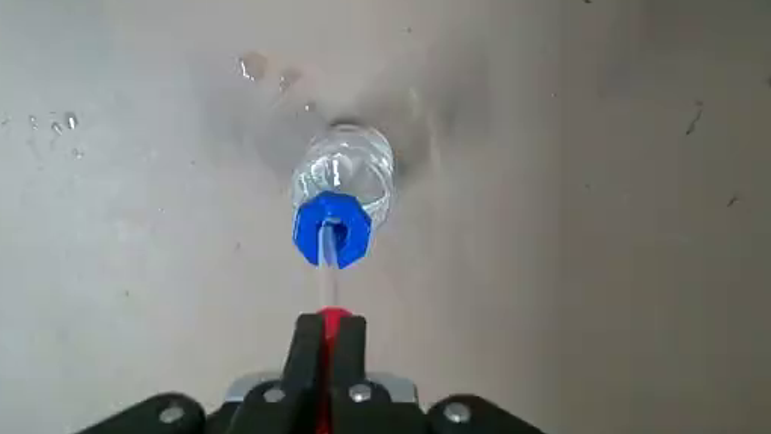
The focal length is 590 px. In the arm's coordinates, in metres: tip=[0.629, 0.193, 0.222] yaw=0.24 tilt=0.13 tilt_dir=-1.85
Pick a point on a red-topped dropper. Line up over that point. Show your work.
Red-topped dropper: at (330, 333)
Spot straight below the gripper: (366, 193)
Offset right in the image ≈ 0.001 m
Offset up in the image ≈ 0.012 m (measured in the arm's xy plane; from this camera angle, the point appears below the landing spot)
Image right, in the arm's axes = (cos(yaw), sin(yaw)) = (cos(0.24), sin(0.24)) = (0.971, 0.238)
Image up, in the arm's axes = (-sin(yaw), cos(yaw)) = (-0.238, 0.971)
Move = offset right × image right + offset up × image up = 0.001 × (0.971, 0.238) + 0.012 × (-0.238, 0.971) = (-0.002, 0.012) m
New position = tip + move = (0.629, 0.193) + (-0.002, 0.012) = (0.627, 0.205) m
Length of the move = √((-0.002)² + 0.012²) = 0.012 m
Lined up before moving (within 0.02 m)? 0.012 < 0.02, so yes
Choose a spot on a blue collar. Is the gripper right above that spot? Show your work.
Blue collar: at (330, 226)
Spot straight below the gripper: (366, 193)
Offset right in the image ≈ -0.015 m
Offset up in the image ≈ -0.009 m
Image right, in the arm's axes = (cos(yaw), sin(yaw)) = (cos(0.24), sin(0.24)) = (0.971, 0.238)
Image up, in the arm's axes = (-sin(yaw), cos(yaw)) = (-0.238, 0.971)
Move = offset right × image right + offset up × image up = -0.015 × (0.971, 0.238) + (-0.009) × (-0.238, 0.971) = (-0.012, -0.012) m
New position = tip + move = (0.629, 0.193) + (-0.012, -0.012) = (0.617, 0.181) m
Length of the move = √((-0.012)² + (-0.012)²) = 0.017 m
Lined up (within 0.02 m)? 0.017 < 0.02, so yes
